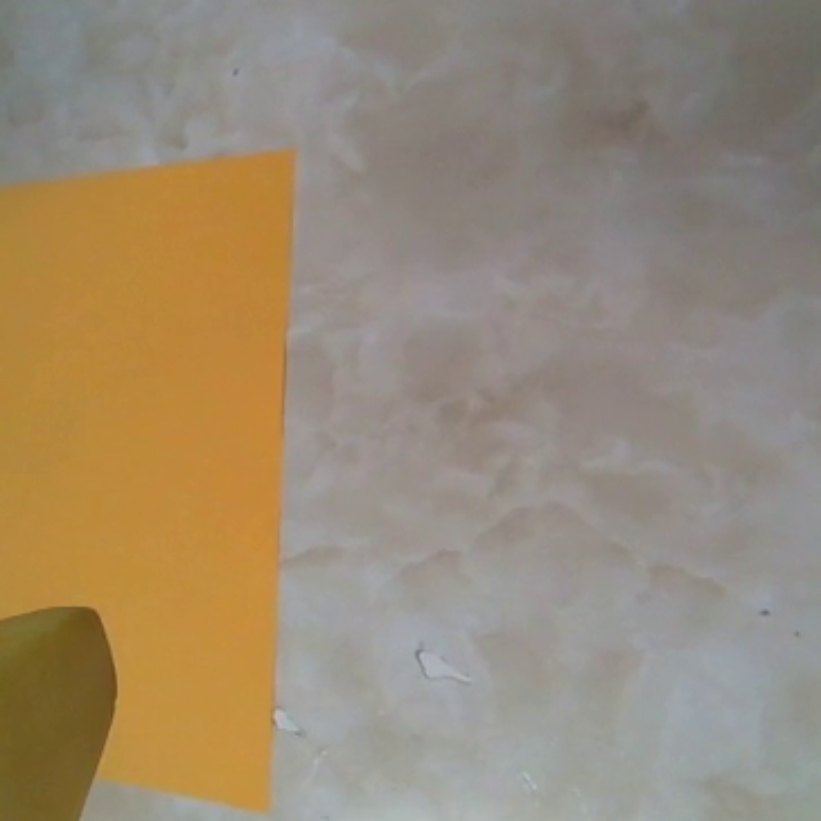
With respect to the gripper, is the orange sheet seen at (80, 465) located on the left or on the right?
left
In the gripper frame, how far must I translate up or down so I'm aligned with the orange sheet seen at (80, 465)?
down: 9.8 centimetres
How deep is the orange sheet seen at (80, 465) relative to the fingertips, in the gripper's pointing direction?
17.4 centimetres
